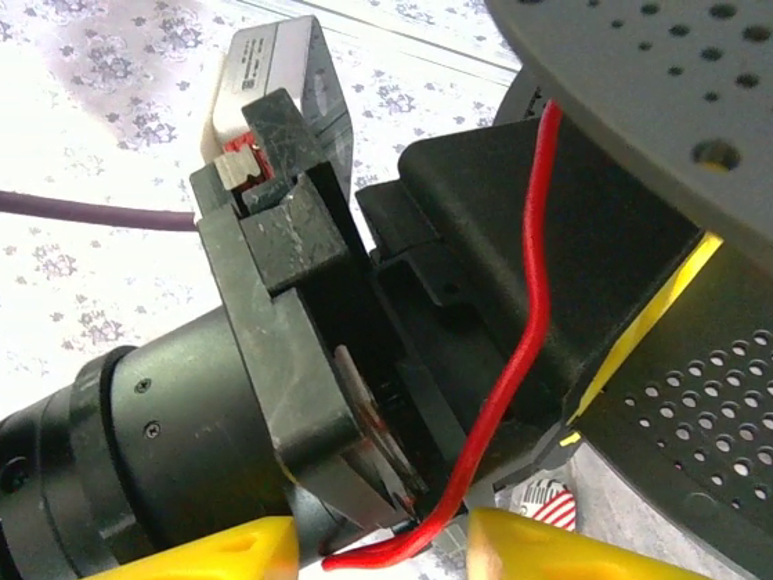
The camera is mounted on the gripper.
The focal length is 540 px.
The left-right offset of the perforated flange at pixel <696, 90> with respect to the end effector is 2.7 centimeters to the right.
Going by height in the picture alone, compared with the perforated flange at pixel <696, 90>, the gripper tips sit lower.
